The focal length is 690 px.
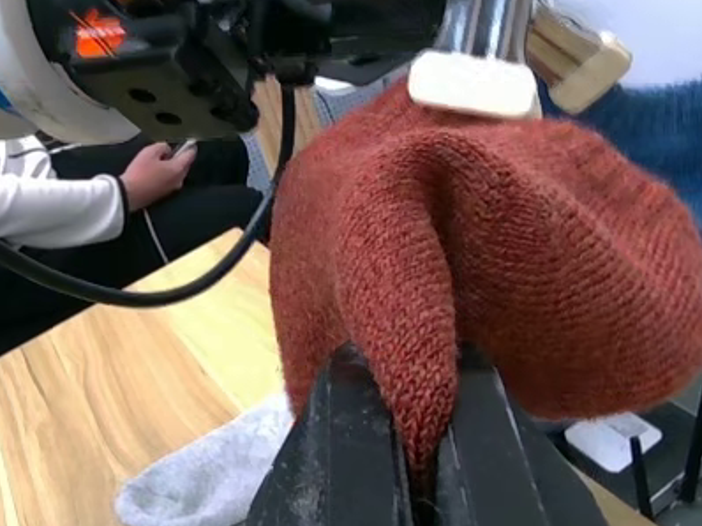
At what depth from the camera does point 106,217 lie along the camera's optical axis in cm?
102.3

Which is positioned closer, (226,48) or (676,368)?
(676,368)

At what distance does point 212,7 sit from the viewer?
14.9 cm

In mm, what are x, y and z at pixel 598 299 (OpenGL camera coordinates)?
(32, -5, -91)

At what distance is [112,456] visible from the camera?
0.45 metres

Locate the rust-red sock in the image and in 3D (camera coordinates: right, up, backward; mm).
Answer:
(512, 263), at (21, 0, -92)

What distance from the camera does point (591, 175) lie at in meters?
0.10

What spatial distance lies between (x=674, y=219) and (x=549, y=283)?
0.03 m

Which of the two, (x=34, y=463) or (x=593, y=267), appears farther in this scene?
(x=34, y=463)

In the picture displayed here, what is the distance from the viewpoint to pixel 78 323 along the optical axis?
61.8 centimetres

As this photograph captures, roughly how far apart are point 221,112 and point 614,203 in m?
0.11

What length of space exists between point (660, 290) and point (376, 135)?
0.06 m

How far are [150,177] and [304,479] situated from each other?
43.75 inches

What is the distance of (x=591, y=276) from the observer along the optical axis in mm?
90

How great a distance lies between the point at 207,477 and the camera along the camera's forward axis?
39.7cm

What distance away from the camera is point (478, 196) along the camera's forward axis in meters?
0.09

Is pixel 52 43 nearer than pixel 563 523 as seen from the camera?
No

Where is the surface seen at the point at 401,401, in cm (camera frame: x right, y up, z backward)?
(0.5, -1.4, -7.1)
